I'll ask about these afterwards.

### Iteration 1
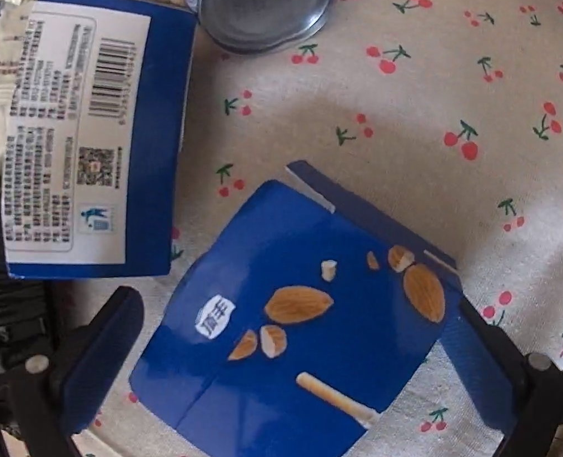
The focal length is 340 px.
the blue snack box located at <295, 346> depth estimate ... 3.5 inches
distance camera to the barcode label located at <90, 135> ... 3.4 inches
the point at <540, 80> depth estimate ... 3.9 inches

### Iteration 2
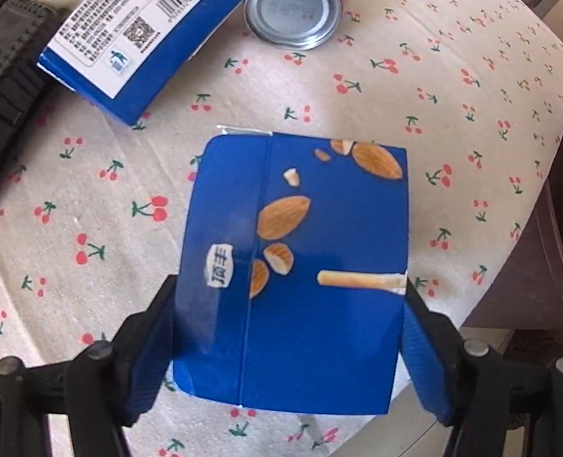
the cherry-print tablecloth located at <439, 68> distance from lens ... 7.4 inches
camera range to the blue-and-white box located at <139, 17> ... 4.6 inches

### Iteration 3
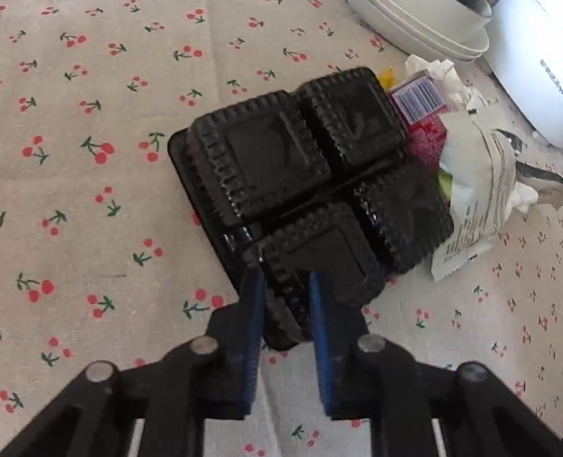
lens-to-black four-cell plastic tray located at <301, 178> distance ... 5.3 inches
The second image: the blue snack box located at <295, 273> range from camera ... 3.9 inches
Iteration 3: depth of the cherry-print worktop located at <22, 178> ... 5.1 inches
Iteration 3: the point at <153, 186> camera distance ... 6.1 inches
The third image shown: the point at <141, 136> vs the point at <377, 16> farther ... the point at <377, 16>
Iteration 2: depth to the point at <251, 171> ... 4.2 inches
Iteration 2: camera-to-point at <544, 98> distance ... 8.2 inches
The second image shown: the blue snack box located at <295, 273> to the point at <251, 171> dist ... 1.4 inches
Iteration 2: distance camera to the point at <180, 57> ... 5.4 inches
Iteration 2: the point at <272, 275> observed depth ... 3.9 inches
